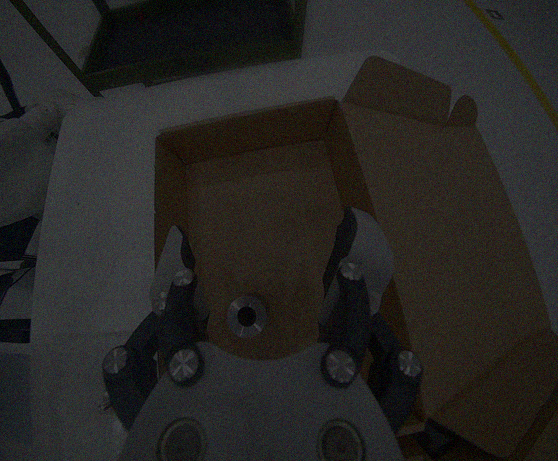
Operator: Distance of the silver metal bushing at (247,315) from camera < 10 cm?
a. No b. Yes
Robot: a. No
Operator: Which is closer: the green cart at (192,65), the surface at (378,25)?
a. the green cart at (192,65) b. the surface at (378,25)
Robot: a. the green cart at (192,65)
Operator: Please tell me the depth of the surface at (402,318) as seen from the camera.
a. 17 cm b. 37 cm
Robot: a. 17 cm
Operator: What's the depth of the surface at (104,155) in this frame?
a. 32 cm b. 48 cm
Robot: a. 32 cm
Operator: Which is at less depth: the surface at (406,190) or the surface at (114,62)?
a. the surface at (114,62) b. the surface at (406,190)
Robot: b. the surface at (406,190)
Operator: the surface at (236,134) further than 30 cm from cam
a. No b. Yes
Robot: a. No
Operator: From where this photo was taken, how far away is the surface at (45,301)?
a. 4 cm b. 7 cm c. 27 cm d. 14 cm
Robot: c. 27 cm
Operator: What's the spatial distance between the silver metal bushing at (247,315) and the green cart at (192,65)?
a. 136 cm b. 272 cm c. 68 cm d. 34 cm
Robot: c. 68 cm
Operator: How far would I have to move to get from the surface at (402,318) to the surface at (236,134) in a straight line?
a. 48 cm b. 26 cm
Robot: b. 26 cm
